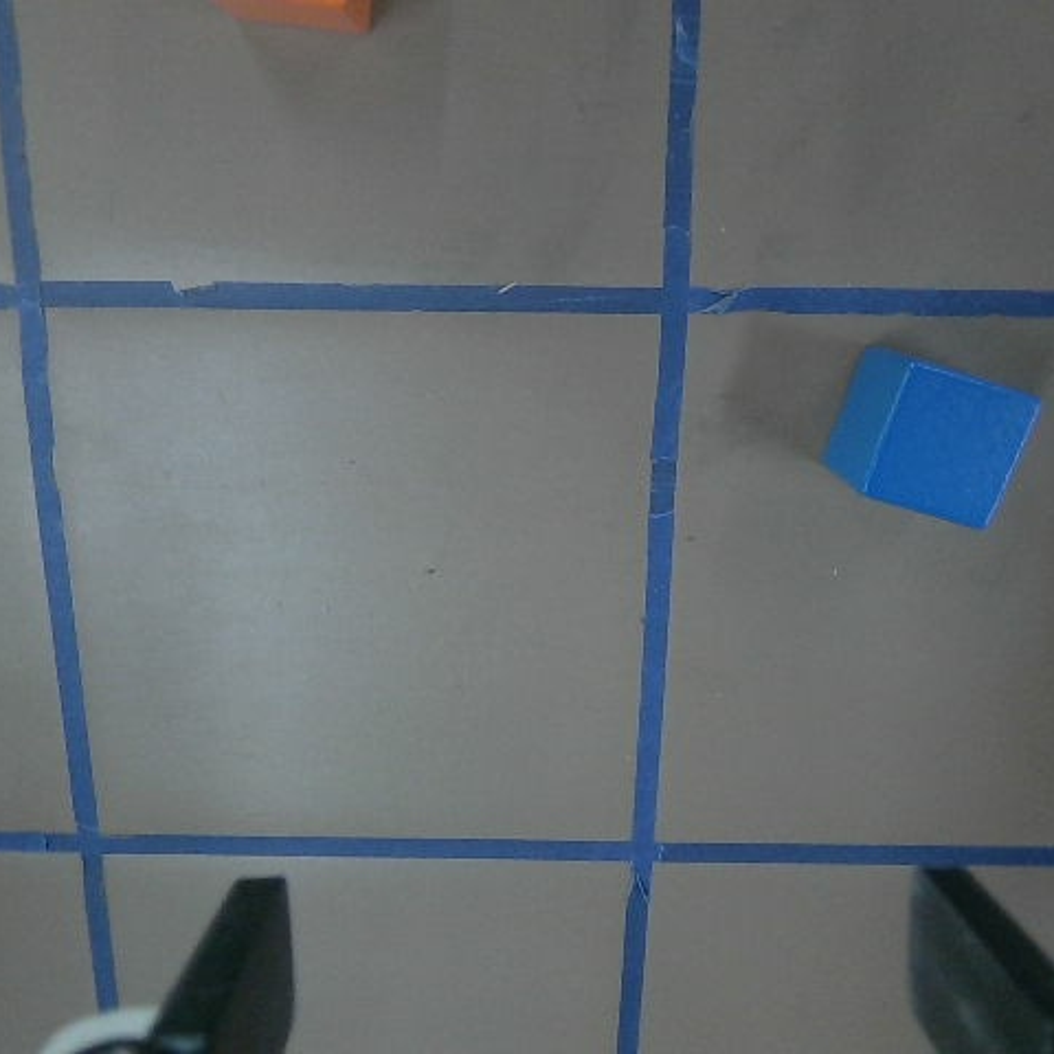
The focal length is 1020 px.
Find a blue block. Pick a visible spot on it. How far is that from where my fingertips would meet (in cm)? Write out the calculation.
Where the fingertips would meet: at (593, 894), depth ≈ 16.0 cm
Blue block: at (932, 438), depth ≈ 34.8 cm
Forward = object depth - fingertip depth = 34.8 - 16.0 = 18.8 cm
Right of the fingertips ≈ 12.9 cm
Down from the fingertips ≈ -8.8 cm
Straight-line distance = √(forward² + right² + down²) = √(18.8² + 12.9² + (-8.8)²) = 24.4 cm
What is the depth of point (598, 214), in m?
0.378
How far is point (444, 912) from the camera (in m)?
0.462
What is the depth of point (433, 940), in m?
0.466
